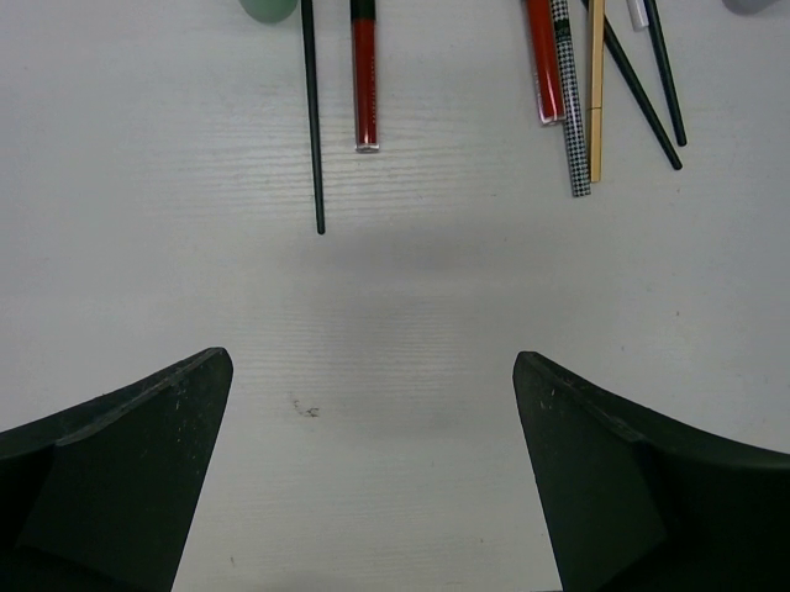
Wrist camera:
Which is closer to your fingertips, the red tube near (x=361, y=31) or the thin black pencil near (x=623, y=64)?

red tube

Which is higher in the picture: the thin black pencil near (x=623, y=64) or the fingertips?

the thin black pencil near (x=623, y=64)

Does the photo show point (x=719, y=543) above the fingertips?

no

